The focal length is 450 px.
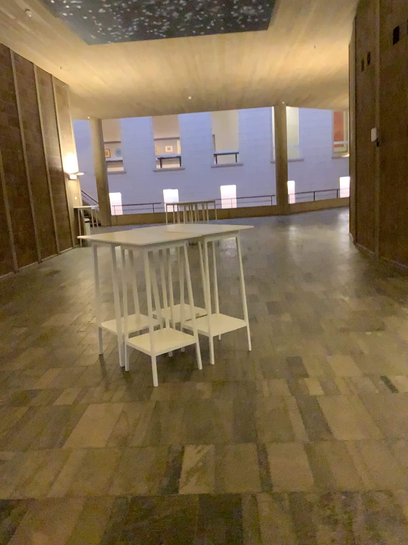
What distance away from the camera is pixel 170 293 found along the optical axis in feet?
13.9

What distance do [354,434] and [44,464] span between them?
6.09ft

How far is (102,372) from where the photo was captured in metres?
3.94

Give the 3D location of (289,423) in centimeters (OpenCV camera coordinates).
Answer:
(55, 101, 290)

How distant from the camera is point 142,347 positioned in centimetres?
352

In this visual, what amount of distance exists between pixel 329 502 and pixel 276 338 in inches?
91.4

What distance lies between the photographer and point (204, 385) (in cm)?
355

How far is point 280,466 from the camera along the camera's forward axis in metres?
2.48

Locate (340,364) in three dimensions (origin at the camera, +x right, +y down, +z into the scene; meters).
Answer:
(1.14, 0.81, 3.74)

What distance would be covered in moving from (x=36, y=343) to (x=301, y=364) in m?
2.79

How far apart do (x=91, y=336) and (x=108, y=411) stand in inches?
70.2

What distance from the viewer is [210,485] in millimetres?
2369

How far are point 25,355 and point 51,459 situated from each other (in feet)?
6.51

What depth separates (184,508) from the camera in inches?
87.3

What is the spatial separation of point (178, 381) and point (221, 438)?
3.10ft

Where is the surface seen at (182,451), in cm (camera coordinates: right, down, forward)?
(-12, 110, 268)

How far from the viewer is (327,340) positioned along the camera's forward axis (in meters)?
4.26

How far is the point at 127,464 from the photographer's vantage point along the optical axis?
8.50ft
